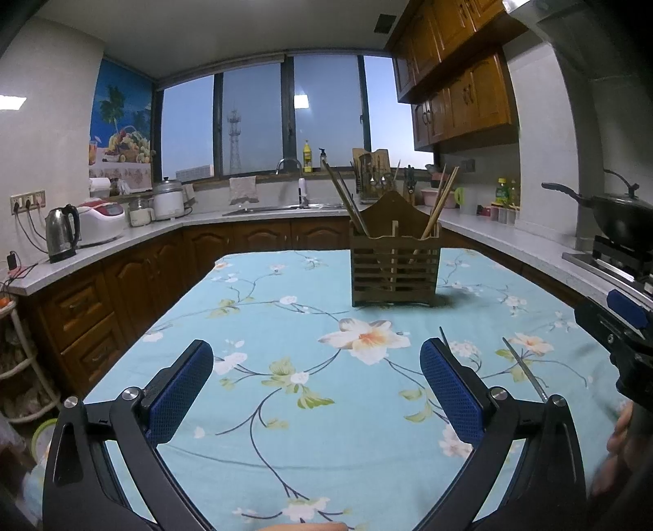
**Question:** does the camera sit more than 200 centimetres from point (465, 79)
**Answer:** No

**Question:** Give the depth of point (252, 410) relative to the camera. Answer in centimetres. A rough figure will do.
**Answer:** 21 centimetres

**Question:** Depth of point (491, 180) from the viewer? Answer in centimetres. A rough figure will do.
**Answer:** 123 centimetres

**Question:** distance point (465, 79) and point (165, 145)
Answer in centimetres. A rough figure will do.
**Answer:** 250 centimetres

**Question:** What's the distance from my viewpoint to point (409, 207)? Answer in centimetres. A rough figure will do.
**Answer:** 41 centimetres

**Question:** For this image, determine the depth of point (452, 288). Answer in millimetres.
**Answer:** 444 millimetres

